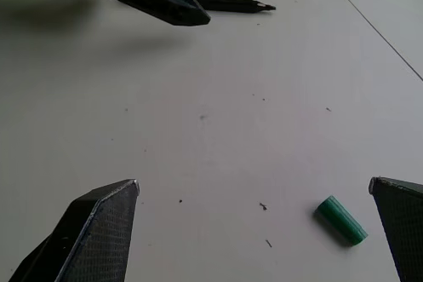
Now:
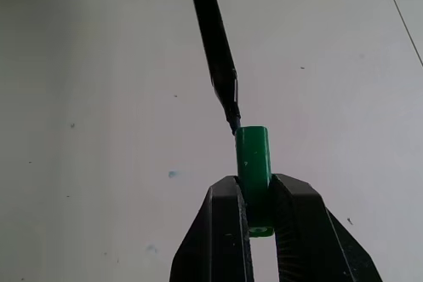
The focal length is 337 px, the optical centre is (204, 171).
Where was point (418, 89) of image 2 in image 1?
[332, 11]
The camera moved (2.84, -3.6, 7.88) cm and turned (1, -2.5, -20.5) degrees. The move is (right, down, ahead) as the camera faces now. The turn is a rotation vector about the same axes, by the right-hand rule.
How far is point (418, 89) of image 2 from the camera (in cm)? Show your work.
Match in image 1: (332, 11)
Lens distortion: small
With the camera's turn undone = (332, 11) rotated by (-1, 2.5, 20.5) degrees = (396, 73)
Disparity in x = 396 - 418 = -22 px
Pixels from centre = 396 - 204 = 192 px
Depth = (focal length * move right - pixels from centre * move ahead) / disparity = (337 * 2.84 - 192 * 7.88) / (-22) = (957.08 - 1512.96) / (-22) = -555.88 / (-22) = 25.3 cm
